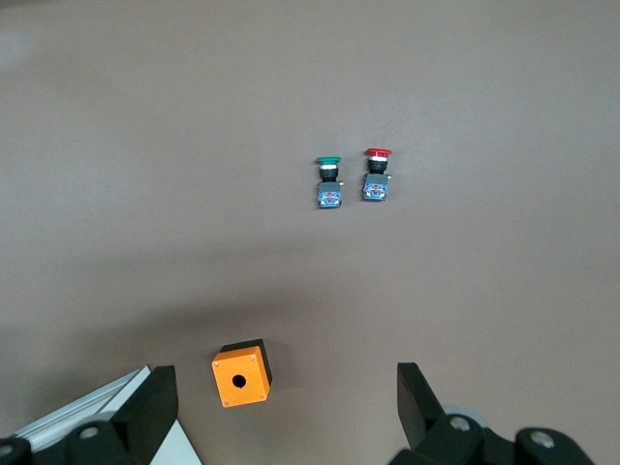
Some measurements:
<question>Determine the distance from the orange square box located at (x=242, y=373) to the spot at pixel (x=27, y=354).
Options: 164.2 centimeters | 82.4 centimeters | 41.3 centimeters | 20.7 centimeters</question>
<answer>41.3 centimeters</answer>
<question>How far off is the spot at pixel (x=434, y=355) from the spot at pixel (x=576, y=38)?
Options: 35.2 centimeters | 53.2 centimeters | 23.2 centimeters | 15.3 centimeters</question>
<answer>53.2 centimeters</answer>
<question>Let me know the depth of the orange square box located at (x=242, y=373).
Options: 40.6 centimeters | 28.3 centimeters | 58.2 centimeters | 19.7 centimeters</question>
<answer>58.2 centimeters</answer>
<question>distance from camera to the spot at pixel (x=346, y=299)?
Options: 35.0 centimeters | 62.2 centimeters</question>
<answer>62.2 centimeters</answer>
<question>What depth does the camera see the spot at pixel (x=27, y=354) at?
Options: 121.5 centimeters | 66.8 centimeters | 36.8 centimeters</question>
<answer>66.8 centimeters</answer>
